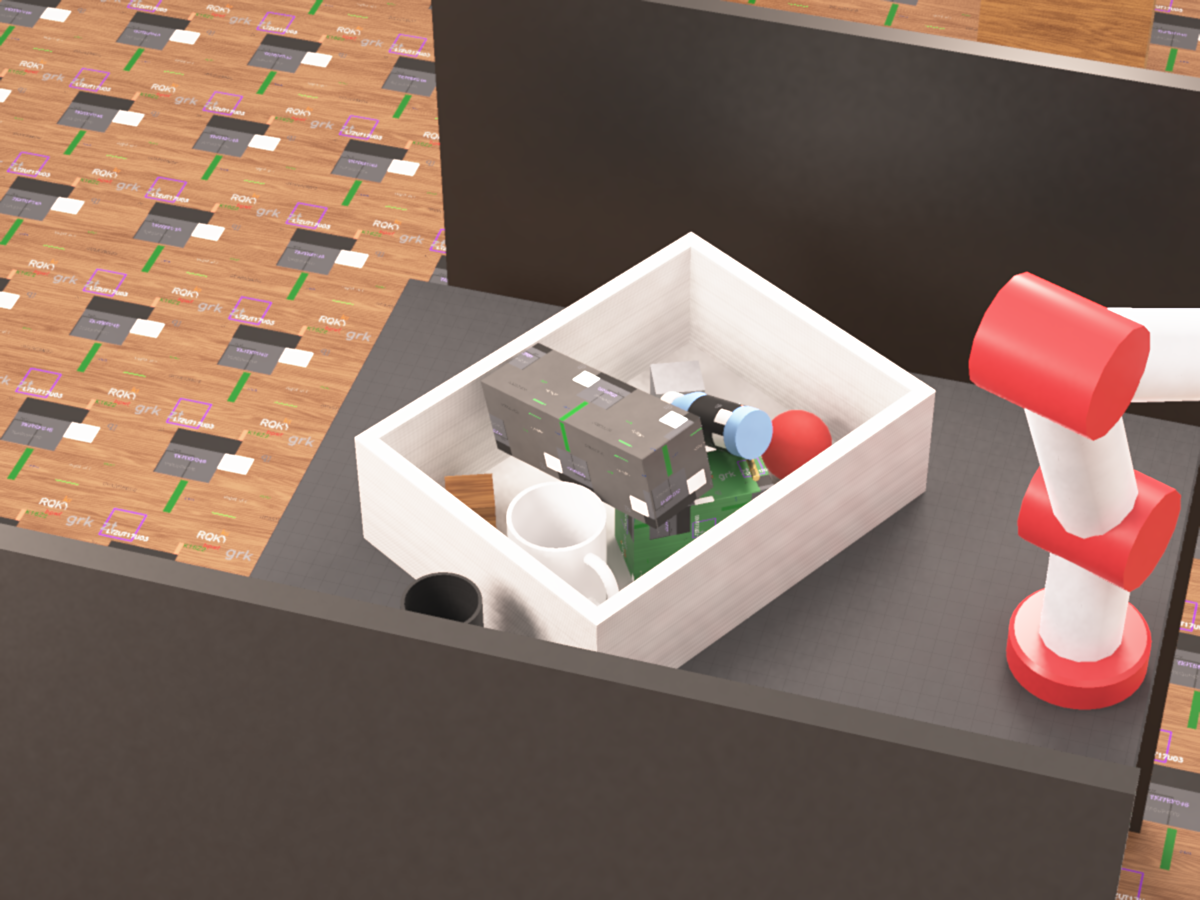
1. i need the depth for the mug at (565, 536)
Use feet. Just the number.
8
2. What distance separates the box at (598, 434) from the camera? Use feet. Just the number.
8
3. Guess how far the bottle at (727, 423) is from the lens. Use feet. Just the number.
8
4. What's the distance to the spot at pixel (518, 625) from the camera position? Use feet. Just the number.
8
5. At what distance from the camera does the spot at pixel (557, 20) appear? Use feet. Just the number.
9
